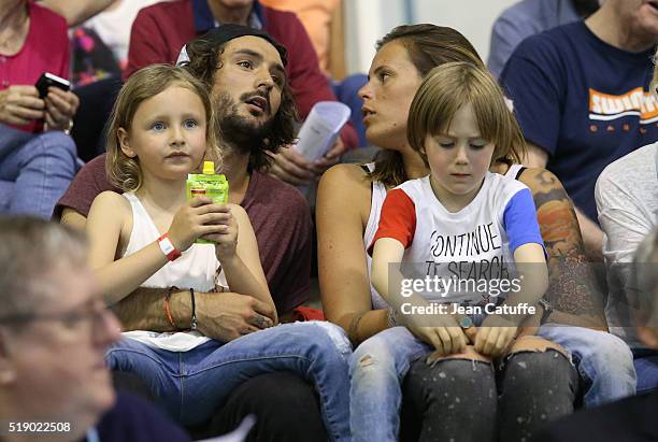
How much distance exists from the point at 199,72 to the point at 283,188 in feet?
1.18

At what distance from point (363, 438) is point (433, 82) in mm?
834

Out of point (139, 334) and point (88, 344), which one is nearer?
point (88, 344)

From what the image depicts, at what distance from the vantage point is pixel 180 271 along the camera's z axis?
476 centimetres

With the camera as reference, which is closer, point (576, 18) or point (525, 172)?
point (525, 172)

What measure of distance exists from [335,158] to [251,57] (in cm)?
93

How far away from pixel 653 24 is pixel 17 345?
3.78 meters

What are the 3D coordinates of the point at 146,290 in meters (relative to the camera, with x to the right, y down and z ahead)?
(-0.38, 0.15, 4.66)

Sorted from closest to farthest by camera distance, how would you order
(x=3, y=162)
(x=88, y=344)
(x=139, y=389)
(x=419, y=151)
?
(x=88, y=344) → (x=139, y=389) → (x=419, y=151) → (x=3, y=162)

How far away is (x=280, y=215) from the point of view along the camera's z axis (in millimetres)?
5371

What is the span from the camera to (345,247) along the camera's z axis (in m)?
5.07

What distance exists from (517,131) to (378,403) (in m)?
1.09

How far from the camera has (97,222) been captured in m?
4.64

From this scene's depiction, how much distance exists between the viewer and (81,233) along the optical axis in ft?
9.46

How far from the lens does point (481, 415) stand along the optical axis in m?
4.10

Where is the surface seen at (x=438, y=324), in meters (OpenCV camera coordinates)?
(0.21, 0.19, 4.23)

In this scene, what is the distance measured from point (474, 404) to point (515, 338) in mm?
282

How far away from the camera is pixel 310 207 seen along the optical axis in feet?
19.9

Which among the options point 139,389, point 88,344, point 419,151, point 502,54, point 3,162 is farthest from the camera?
point 502,54

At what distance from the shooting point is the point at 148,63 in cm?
648

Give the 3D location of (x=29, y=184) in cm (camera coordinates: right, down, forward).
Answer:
(-78, -10, 584)

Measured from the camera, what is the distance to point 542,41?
250 inches

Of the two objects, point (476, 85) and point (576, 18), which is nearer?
point (476, 85)
